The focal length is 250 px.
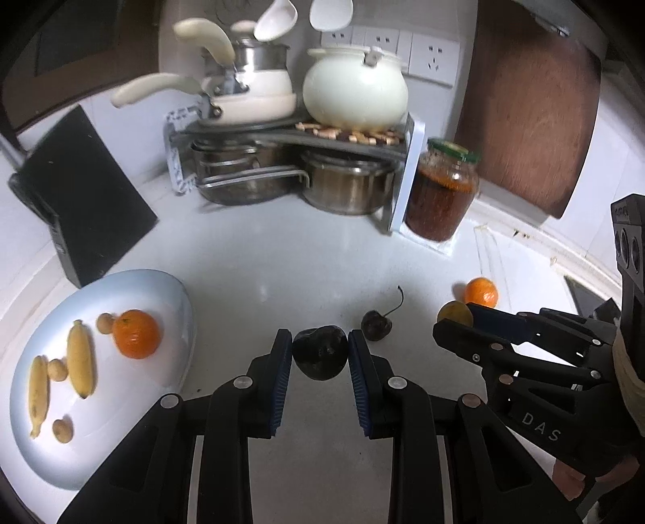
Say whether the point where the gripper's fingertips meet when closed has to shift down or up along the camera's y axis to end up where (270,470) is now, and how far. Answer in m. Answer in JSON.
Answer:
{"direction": "down", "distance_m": 0.111}

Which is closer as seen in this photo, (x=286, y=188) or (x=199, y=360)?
(x=199, y=360)

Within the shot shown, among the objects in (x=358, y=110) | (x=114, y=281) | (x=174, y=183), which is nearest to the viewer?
(x=114, y=281)

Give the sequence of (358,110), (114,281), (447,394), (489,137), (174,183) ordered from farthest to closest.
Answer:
(174,183)
(489,137)
(358,110)
(114,281)
(447,394)

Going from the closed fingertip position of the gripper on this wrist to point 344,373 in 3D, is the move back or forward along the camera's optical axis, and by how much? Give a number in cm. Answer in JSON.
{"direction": "forward", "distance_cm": 7.2}

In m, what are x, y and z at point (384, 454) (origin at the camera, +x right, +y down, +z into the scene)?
(0.051, 0.141, 0.151)

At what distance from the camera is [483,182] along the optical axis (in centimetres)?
38.6

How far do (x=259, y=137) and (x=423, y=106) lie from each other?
29.7 centimetres

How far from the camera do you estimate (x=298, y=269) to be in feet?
0.956

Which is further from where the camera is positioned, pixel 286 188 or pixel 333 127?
pixel 286 188

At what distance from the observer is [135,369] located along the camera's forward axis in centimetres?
17.3

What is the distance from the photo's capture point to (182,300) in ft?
0.705

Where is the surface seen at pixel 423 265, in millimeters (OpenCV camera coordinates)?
(141, -12, 315)

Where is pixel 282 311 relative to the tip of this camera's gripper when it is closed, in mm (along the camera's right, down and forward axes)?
(-37, 3, 116)

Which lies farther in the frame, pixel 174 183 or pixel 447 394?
pixel 174 183

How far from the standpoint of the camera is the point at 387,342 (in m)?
0.228

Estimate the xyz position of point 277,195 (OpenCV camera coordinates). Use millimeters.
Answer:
(-71, -134, 407)

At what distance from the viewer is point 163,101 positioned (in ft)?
1.031

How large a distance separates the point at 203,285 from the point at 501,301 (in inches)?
15.27

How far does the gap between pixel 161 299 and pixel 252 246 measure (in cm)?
13.7

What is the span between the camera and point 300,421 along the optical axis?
0.169 metres

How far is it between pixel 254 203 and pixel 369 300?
0.254 metres

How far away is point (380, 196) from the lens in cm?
37.8

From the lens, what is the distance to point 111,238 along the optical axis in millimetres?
251

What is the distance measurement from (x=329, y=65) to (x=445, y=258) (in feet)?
1.043

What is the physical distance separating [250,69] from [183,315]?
0.338 meters

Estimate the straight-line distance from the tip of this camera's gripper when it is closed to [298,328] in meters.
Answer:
0.107
